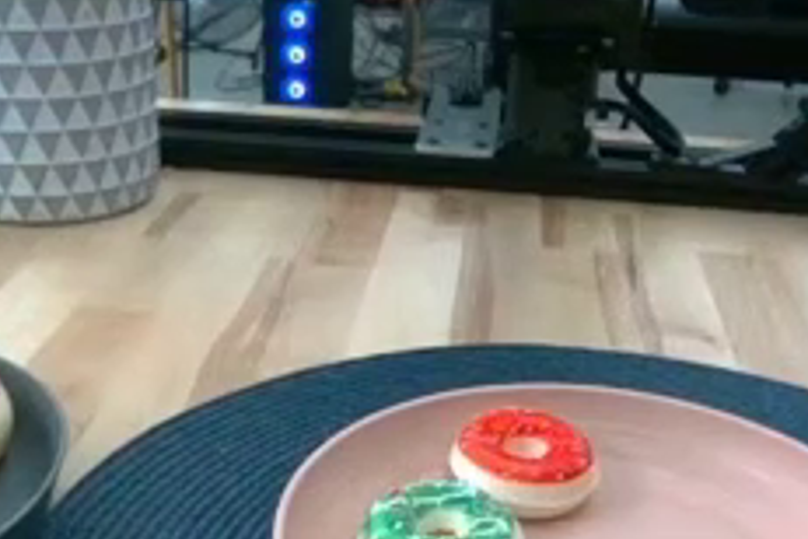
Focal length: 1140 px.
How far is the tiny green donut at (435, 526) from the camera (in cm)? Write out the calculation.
True span ≈ 4.9 cm
Edges: (362, 528), (519, 528)
Span in the image = 519 - 362 = 157 px
Distance = focal length * true span / span in the image = 1140 * 4.9 / 157 = 35.6 cm
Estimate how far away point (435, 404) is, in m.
0.406
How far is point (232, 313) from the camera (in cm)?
57.7
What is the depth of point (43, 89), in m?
0.661
